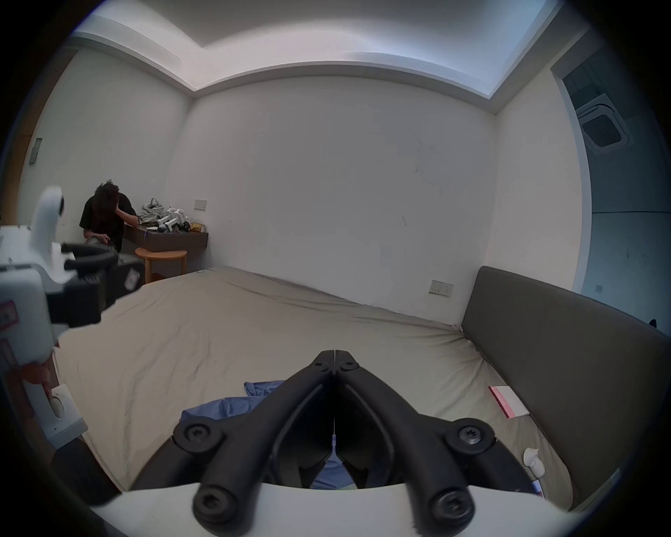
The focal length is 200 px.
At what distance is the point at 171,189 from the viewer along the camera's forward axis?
1607 mm

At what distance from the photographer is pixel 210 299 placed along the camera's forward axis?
0.907m

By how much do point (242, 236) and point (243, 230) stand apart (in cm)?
5.0

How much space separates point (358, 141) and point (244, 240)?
3.838 ft

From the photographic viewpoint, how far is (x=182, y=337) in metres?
0.562

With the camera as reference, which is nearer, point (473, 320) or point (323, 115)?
point (473, 320)

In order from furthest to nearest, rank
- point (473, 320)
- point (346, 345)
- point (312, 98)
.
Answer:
1. point (312, 98)
2. point (473, 320)
3. point (346, 345)

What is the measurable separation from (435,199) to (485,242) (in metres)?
0.501

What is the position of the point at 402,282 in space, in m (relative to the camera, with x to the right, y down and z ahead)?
(0.469, 0.096, 1.333)

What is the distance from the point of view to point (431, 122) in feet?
3.665

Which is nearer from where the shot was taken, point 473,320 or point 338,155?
point 473,320

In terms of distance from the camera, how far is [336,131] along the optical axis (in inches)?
49.52

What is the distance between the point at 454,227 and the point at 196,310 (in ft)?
5.323

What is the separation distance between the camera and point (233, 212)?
148.9 centimetres

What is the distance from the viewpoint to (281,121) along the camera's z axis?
1.311 metres

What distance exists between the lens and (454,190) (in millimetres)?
1172

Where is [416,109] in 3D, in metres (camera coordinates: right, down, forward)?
(0.619, -1.228, 1.120)

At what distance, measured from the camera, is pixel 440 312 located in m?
1.310

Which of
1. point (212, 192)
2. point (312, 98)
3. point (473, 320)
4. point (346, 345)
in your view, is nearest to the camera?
point (346, 345)

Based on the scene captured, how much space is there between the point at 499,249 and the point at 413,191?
0.719m

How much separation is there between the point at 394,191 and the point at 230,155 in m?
1.438

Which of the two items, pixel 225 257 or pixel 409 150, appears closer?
pixel 409 150

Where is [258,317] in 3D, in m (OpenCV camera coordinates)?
(-0.371, 0.231, 0.886)
